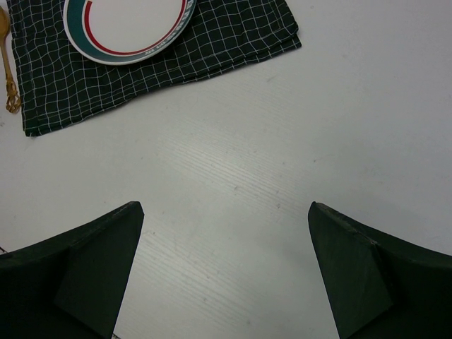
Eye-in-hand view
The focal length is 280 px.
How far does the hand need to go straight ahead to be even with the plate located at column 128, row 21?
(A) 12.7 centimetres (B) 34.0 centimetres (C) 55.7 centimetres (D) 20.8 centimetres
(B)

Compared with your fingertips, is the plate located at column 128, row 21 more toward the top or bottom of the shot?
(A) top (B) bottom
(A)

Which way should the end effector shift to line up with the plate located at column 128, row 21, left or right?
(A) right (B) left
(B)

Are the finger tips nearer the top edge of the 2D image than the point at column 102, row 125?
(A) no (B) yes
(A)

